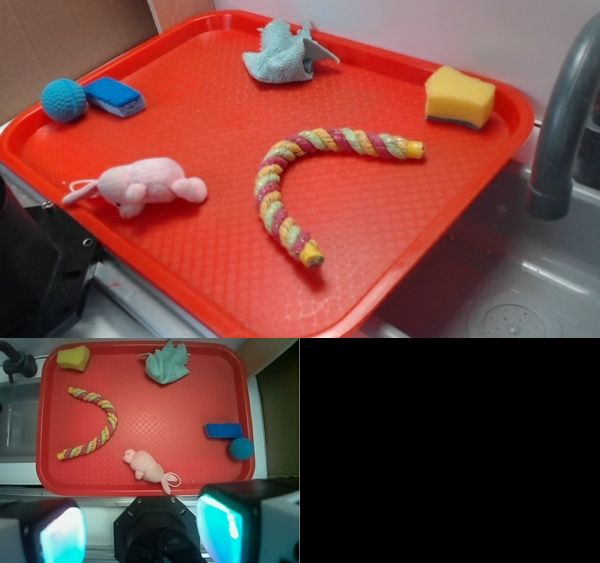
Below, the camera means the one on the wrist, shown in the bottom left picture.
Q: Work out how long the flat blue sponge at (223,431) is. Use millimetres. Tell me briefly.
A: Roughly 74 mm at its longest.
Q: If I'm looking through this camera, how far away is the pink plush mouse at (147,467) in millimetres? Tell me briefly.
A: Approximately 267 mm.
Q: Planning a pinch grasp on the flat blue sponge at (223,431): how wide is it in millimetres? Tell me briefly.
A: Somewhere near 29 mm.
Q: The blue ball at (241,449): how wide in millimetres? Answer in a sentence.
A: It's about 44 mm across.
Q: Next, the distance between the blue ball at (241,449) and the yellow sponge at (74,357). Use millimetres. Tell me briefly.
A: ~363 mm
